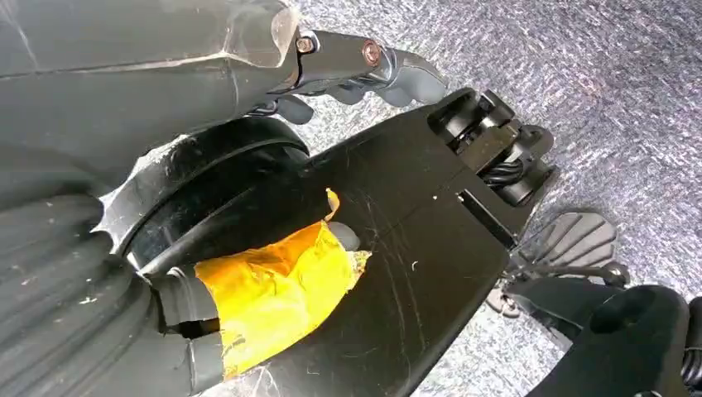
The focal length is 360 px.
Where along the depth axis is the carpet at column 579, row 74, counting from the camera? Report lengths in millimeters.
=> 508 millimeters.
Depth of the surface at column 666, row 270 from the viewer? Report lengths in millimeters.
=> I'd estimate 506 millimeters.
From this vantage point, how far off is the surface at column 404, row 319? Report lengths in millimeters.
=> Estimated at 136 millimeters.
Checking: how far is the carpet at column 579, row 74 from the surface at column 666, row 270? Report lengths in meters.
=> 0.306 meters or so.
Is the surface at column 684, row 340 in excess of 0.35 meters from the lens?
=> no
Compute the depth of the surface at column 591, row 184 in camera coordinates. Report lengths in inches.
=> It's about 20.9 inches away.
